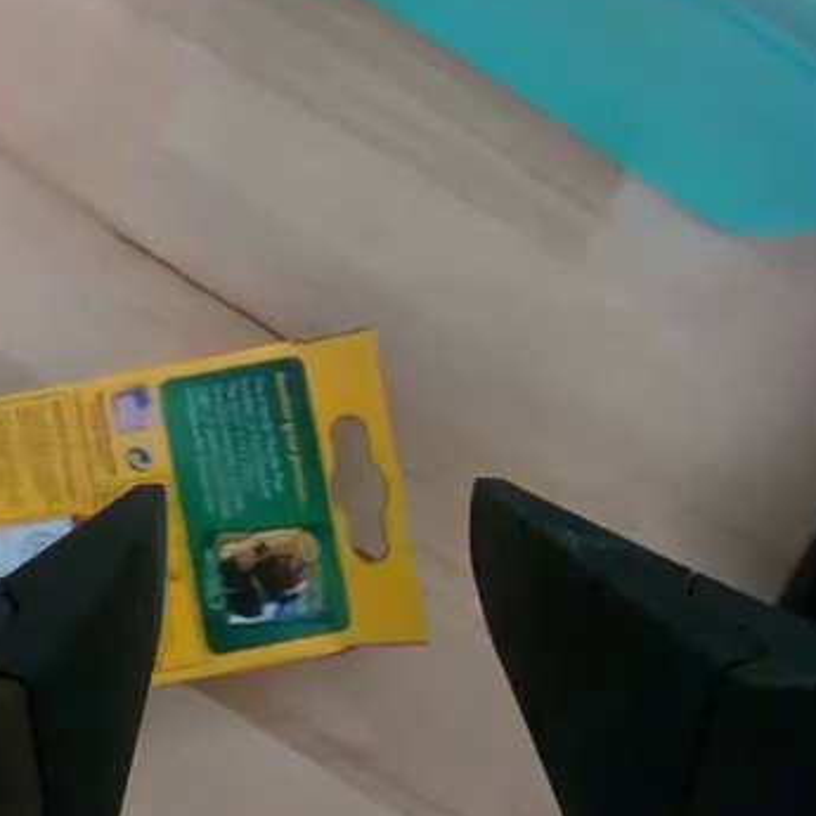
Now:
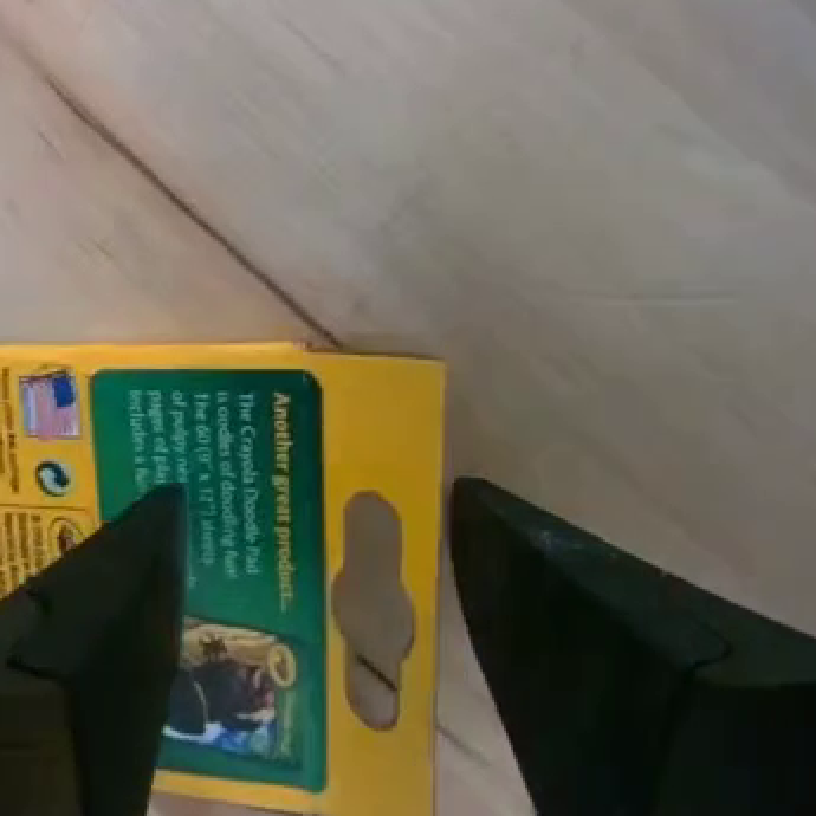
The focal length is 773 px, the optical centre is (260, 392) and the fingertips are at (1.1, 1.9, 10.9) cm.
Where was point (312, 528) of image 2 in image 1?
[312, 450]
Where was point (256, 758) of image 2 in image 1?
[301, 619]
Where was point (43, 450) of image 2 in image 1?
[130, 441]
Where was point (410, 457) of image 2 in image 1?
[365, 388]
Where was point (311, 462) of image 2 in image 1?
[304, 409]
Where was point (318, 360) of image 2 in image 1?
[299, 348]
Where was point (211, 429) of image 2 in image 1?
[240, 402]
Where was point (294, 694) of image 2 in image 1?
[319, 564]
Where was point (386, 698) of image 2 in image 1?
[379, 538]
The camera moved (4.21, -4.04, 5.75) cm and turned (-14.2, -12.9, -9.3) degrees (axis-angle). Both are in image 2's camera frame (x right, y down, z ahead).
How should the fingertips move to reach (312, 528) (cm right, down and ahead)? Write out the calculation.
In image 1: (312, 450)
Lens distortion: small
With the camera's turn undone = (312, 450) rotated by (14.2, 12.9, 9.3) degrees = (500, 278)
Shift in y = 278 - 528 = -250 px
Pixels from centre = 278 - 392 = -114 px
Depth = (focal length * move down - pixels from centre * move ahead) / shift = (773 * (-4.04) - (-114) * 5.75) / (-250) = (-3122.92 - (-655.5)) / (-250) = -2467.42 / (-250) = 9.9 cm
Right of the camera = (x - centre x) * depth / focal length = (312 - 260) * 9.9 / 773 = 0.7 cm
Down from the camera = (y - centre y) * depth / focal length = (528 - 392) * 9.9 / 773 = 1.7 cm
From the fingertips = (right, down, depth) - fingertips = (0.7, 1.7, 9.9) - (1.1, 1.9, 10.9) = (-0.4, -0.2, -1.0) cm
Between the fingers? yes
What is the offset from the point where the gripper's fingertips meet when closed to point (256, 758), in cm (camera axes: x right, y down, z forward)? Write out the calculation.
In image 1: (301, 619)
Lens distortion: small
With the camera's turn undone = (301, 619) rotated by (14.2, 12.9, 9.3) degrees = (453, 443)
Shift in y = 443 - 758 = -315 px
Pixels from centre = 443 - 392 = 51 px
Depth = (focal length * move down - pixels from centre * move ahead) / shift = (773 * (-4.04) - 51 * 5.75) / (-315) = (-3122.92 - 293.25) / (-315) = -3416.17 / (-315) = 10.8 cm
Right of the camera = (x - centre x) * depth / focal length = (256 - 260) * 10.8 / 773 = -0.1 cm
Down from the camera = (y - centre y) * depth / focal length = (758 - 392) * 10.8 / 773 = 5.1 cm
From the fingertips = (right, down, depth) - fingertips = (-0.1, 5.1, 10.8) - (1.1, 1.9, 10.9) = (-1.2, 3.2, -0.1) cm
Between the fingers? no
